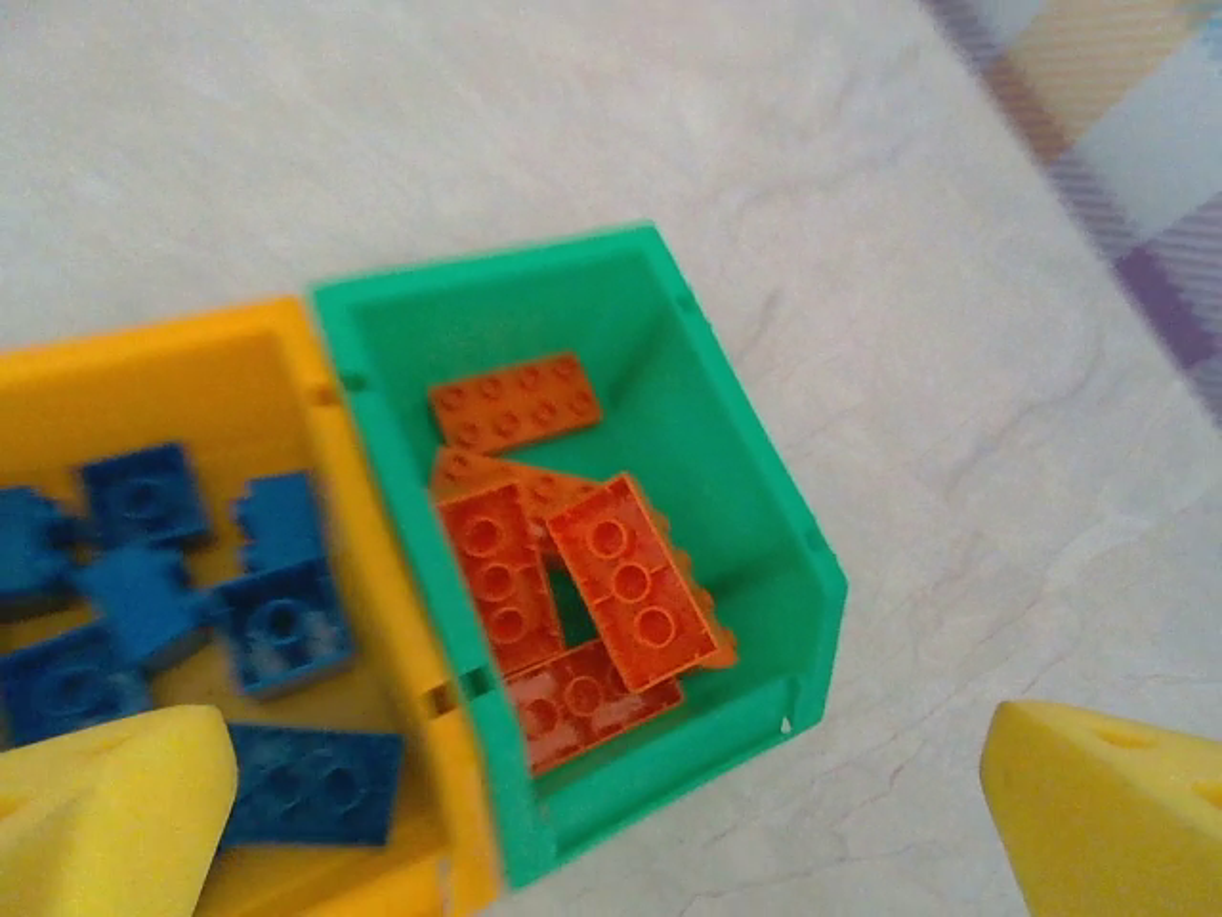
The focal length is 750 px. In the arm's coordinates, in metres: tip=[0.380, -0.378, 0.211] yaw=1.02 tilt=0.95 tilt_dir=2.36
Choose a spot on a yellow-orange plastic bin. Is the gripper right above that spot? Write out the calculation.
Yellow-orange plastic bin: pixel (174, 362)
Going straight down, the gripper lands at: (475, 788)
Error right in the picture ≈ -0.090 m
Error up in the picture ≈ 0.106 m
Picture right, in the arm's axes = (cos(yaw), sin(yaw)) = (cos(1.02), sin(1.02)) = (0.523, 0.852)
Picture up, in the arm's axes = (-sin(yaw), cos(yaw)) = (-0.852, 0.523)
Move = error right × picture right + error up × picture up = -0.090 × (0.523, 0.852) + 0.106 × (-0.852, 0.523) = (-0.137, -0.021) m
Goal = tip + move = (0.380, -0.378) + (-0.137, -0.021) = (0.243, -0.399) m
Length of the move = √((-0.137)² + (-0.021)²) = 0.139 m
Lined up (within 0.02 m)? 0.139 ≥ 0.02, so no
